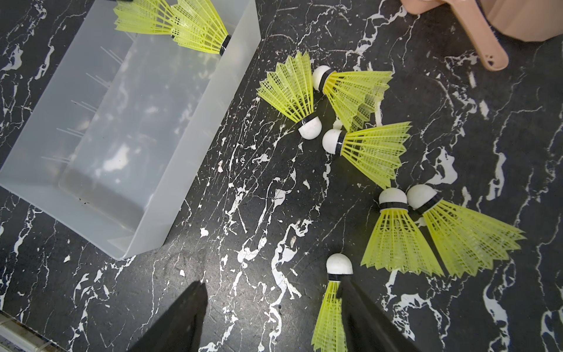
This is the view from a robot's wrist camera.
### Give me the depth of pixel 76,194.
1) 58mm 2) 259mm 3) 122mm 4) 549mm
2) 259mm

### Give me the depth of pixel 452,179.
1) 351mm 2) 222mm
2) 222mm

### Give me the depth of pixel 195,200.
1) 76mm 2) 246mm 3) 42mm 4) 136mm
2) 246mm

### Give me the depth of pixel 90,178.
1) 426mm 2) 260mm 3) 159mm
2) 260mm

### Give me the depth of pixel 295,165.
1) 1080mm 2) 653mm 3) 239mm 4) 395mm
3) 239mm

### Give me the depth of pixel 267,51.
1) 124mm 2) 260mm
2) 260mm

